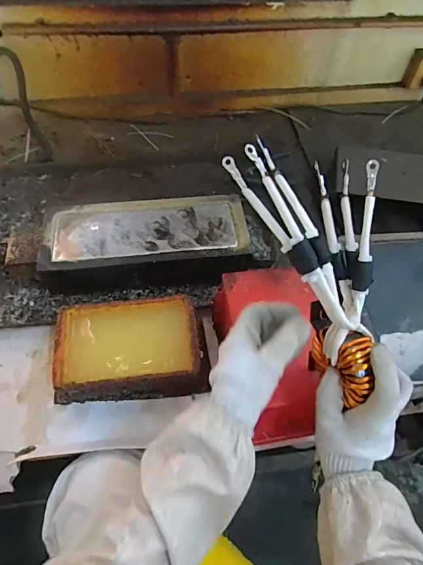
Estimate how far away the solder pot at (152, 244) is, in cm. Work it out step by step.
Endpoints: (38, 279), (270, 263)
Real span ≈ 40.7 cm
Apparent span = √((270 − 38)² + (279 − 263)²) = 233 px
Focal length ≈ 410 px
Depth = focal length × real span / apparent span = 410 × 40.7 / 233 = 71.6 cm
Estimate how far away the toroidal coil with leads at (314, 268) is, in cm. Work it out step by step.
Endpoints: (257, 137), (369, 395)
Real span ≈ 28.5 cm
Apparent span = √((369 − 257)² + (395 − 137)²) = 281 px
Depth = focal length × real span / apparent span = 410 × 28.5 / 281 = 41.6 cm
